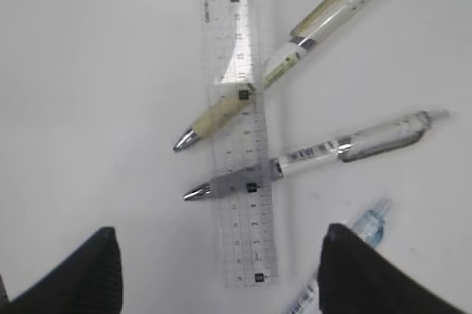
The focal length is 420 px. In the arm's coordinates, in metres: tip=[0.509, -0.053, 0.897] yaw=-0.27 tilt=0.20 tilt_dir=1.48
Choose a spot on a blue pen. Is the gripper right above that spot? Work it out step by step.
Blue pen: pixel (297, 310)
Where the gripper would land: (221, 150)
Gap right in the image ≈ 0.042 m
Gap up in the image ≈ -0.088 m
Image right, in the arm's axes = (cos(yaw), sin(yaw)) = (cos(-0.27), sin(-0.27)) = (0.964, -0.267)
Image up, in the arm's axes = (-sin(yaw), cos(yaw)) = (0.267, 0.964)
Move = gap right × image right + gap up × image up = 0.042 × (0.964, -0.267) + (-0.088) × (0.267, 0.964) = (0.017, -0.096) m
Target = tip + move = (0.509, -0.053) + (0.017, -0.096) = (0.526, -0.149) m
Distance to move = √(0.017² + (-0.096)²) = 0.097 m
Lined up (within 0.02 m)? 0.097 ≥ 0.02, so no
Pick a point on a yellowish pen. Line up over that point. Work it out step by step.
Yellowish pen: pixel (291, 52)
Where the gripper would land: (221, 150)
Gap right in the image ≈ 0.037 m
Gap up in the image ≈ 0.051 m
Image right, in the arm's axes = (cos(yaw), sin(yaw)) = (cos(-0.27), sin(-0.27)) = (0.964, -0.267)
Image up, in the arm's axes = (-sin(yaw), cos(yaw)) = (0.267, 0.964)
Move = gap right × image right + gap up × image up = 0.037 × (0.964, -0.267) + 0.051 × (0.267, 0.964) = (0.049, 0.039) m
Target = tip + move = (0.509, -0.053) + (0.049, 0.039) = (0.558, -0.014) m
Distance to move = √(0.049² + 0.039²) = 0.063 m
Lined up already (within 0.02 m)? 0.063 ≥ 0.02, so no
